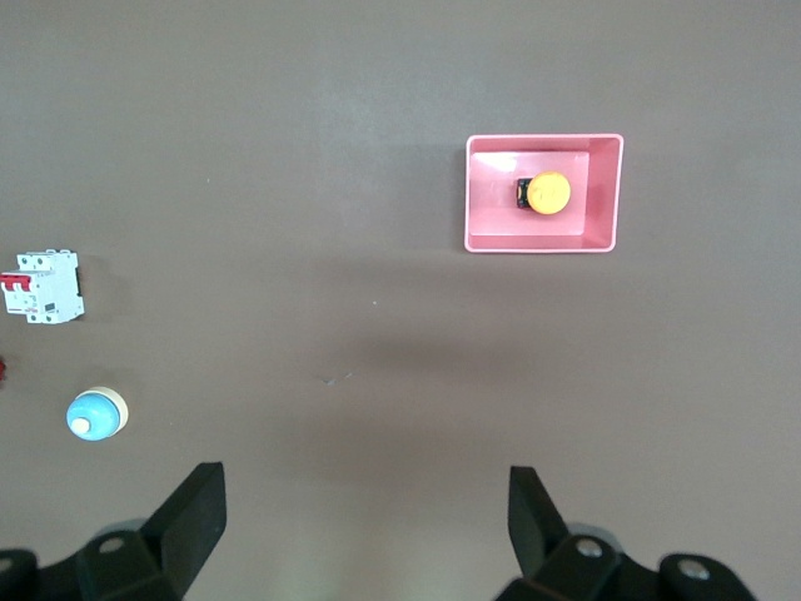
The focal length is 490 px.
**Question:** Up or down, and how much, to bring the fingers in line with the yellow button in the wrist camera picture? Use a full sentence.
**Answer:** In end-effector coordinates, the vertical delta from the gripper's pointing axis to the yellow button is 13.1 cm up.

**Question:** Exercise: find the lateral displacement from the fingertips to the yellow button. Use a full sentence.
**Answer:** Lining my fingers up with the yellow button takes a sideways move of 14.7 cm right.

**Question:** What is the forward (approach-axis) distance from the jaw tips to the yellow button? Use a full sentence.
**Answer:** Along the tool axis, the yellow button sits beyond the tool tip by 29.8 cm.

